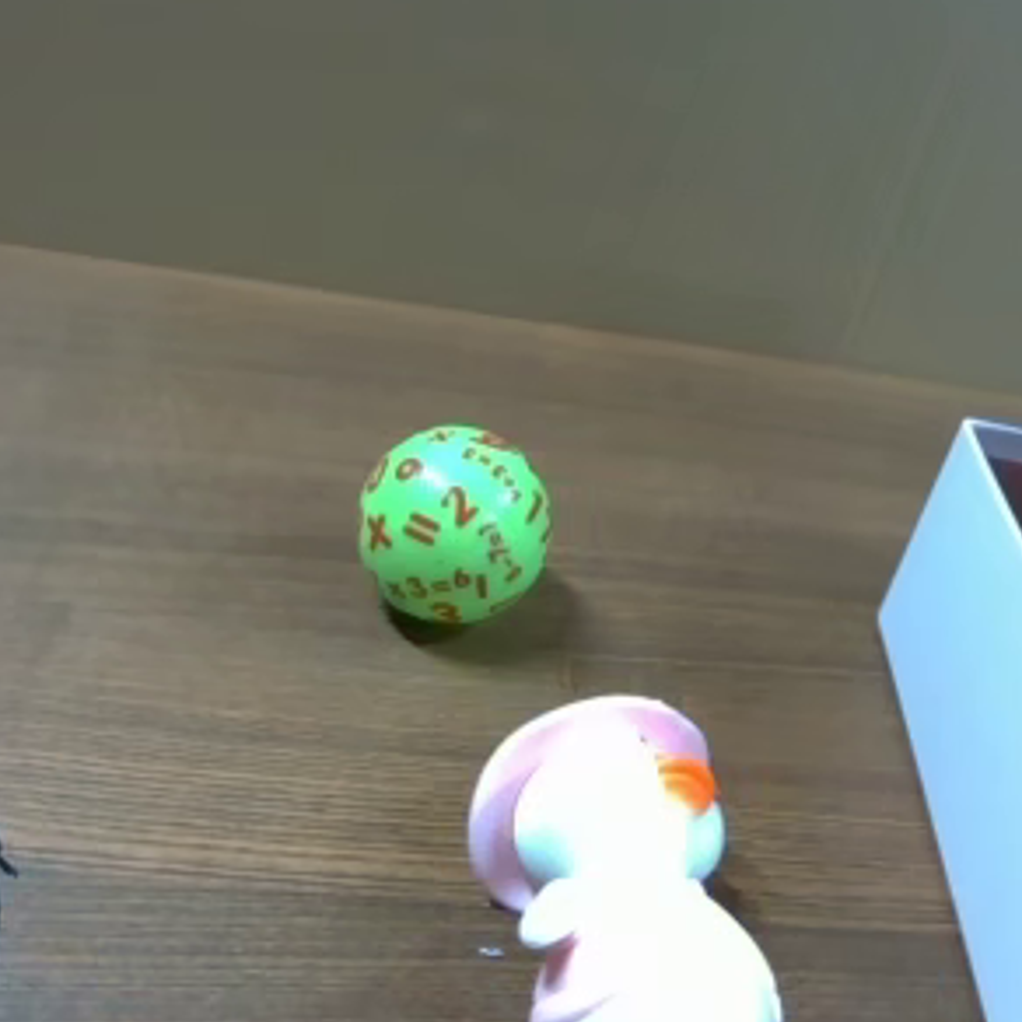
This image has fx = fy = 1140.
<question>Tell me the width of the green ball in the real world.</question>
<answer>~6.0 cm</answer>
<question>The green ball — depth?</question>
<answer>~35.3 cm</answer>
